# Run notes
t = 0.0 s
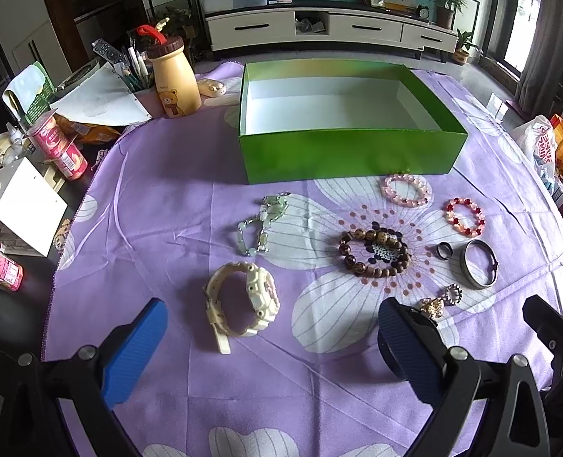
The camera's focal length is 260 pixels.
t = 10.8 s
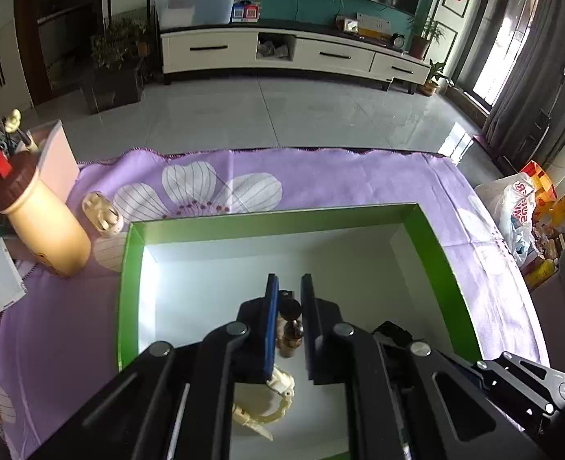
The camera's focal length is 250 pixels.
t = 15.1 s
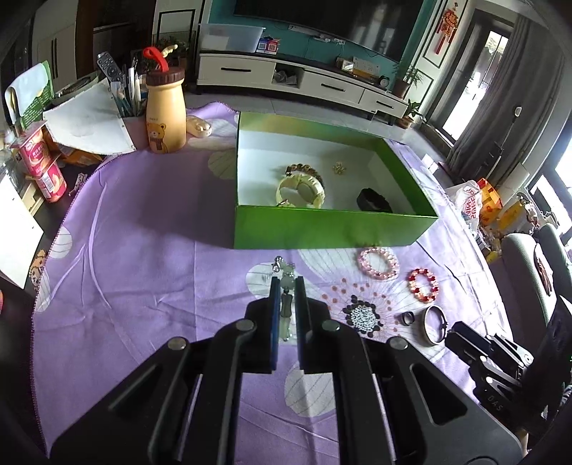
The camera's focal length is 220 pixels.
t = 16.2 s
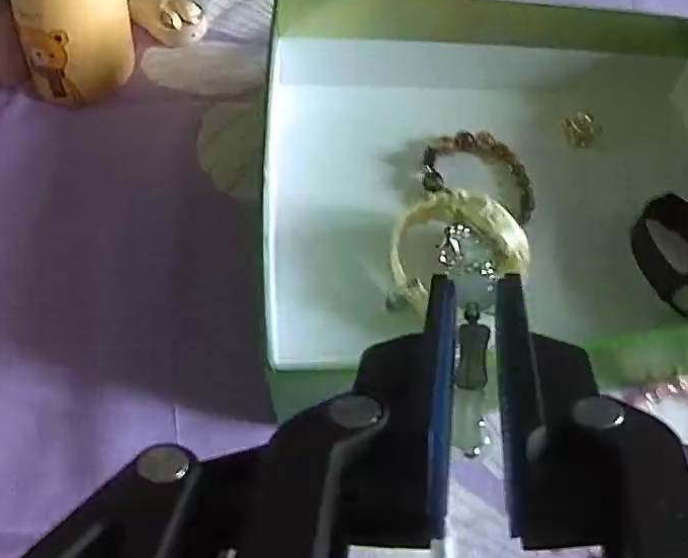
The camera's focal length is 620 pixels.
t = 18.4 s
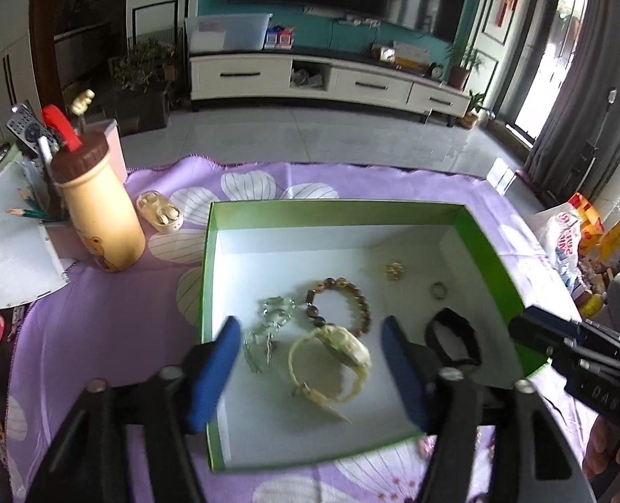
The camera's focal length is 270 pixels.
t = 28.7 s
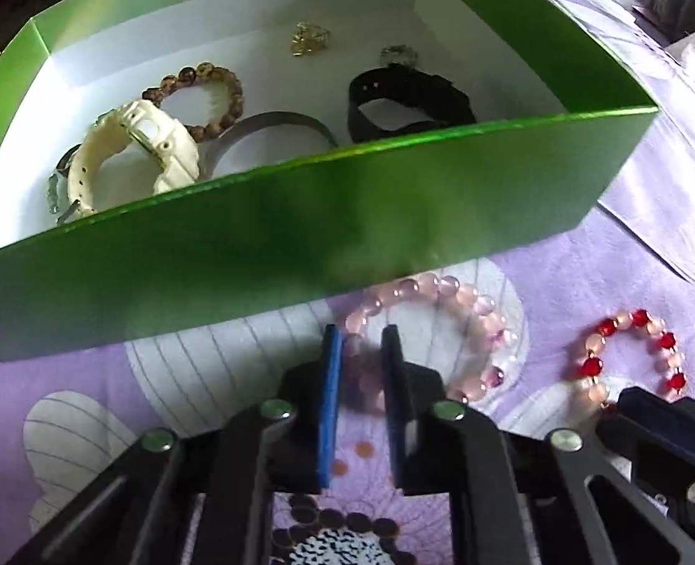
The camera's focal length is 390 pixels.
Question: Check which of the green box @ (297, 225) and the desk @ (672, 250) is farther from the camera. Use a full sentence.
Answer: Looking at the green box @ (297, 225) and the desk @ (672, 250), the one further back is the desk.

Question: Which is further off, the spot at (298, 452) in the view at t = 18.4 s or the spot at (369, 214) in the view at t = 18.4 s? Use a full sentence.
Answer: In terms of distance to the camera, between the spot at (298, 452) in the view at t = 18.4 s and the spot at (369, 214) in the view at t = 18.4 s the larger belongs to the spot at (369, 214) in the view at t = 18.4 s.

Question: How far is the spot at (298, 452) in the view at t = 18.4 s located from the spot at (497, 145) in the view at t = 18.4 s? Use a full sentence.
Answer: The real-world distance between the spot at (298, 452) in the view at t = 18.4 s and the spot at (497, 145) in the view at t = 18.4 s is approximately 2.813 metres.

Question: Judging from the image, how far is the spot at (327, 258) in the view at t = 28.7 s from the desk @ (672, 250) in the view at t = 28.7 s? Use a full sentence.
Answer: The direct distance between the spot at (327, 258) in the view at t = 28.7 s and the desk @ (672, 250) in the view at t = 28.7 s works out to 0.173 metres.

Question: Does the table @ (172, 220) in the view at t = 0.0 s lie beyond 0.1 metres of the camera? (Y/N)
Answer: Y.

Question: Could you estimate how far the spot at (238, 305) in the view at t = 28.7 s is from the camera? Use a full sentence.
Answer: In camera coordinates, the spot at (238, 305) in the view at t = 28.7 s has a depth of 0.125 metres.

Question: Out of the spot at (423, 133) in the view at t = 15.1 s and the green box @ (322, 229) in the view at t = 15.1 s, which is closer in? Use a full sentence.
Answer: Of the green box @ (322, 229) in the view at t = 15.1 s and the spot at (423, 133) in the view at t = 15.1 s, the one nearer the lens is the green box @ (322, 229) in the view at t = 15.1 s.

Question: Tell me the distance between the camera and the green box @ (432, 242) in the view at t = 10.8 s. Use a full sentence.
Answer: The z-distance from the camera to the green box @ (432, 242) in the view at t = 10.8 s is 0.212 metres.

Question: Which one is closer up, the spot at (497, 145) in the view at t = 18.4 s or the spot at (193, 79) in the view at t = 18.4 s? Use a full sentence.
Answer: From the camera's viewpoint, the closer of the spot at (497, 145) in the view at t = 18.4 s and the spot at (193, 79) in the view at t = 18.4 s is the spot at (193, 79) in the view at t = 18.4 s.

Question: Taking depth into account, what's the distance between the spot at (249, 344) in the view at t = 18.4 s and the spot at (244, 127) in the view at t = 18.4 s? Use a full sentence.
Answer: The estimated distance from the spot at (244, 127) in the view at t = 18.4 s to the spot at (249, 344) in the view at t = 18.4 s is 1.412 metres.

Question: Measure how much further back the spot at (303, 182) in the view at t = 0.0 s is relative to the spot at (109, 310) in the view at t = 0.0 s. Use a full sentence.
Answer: The additional distance from the camera to the spot at (303, 182) in the view at t = 0.0 s, beyond the spot at (109, 310) in the view at t = 0.0 s, is 0.080 metres.

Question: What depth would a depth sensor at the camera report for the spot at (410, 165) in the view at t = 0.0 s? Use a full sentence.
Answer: Looking through the camera, the spot at (410, 165) in the view at t = 0.0 s is about 0.283 metres away.

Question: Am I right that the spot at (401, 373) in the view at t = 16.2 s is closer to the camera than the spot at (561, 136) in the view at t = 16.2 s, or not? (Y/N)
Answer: Y.

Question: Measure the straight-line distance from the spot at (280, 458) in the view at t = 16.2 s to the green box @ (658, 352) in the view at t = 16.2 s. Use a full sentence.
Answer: The vector from the spot at (280, 458) in the view at t = 16.2 s to the green box @ (658, 352) in the view at t = 16.2 s has a length of 0.206 metres.

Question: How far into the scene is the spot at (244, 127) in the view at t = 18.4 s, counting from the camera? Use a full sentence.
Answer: The distance from the camera to the spot at (244, 127) in the view at t = 18.4 s is 1.365 metres.

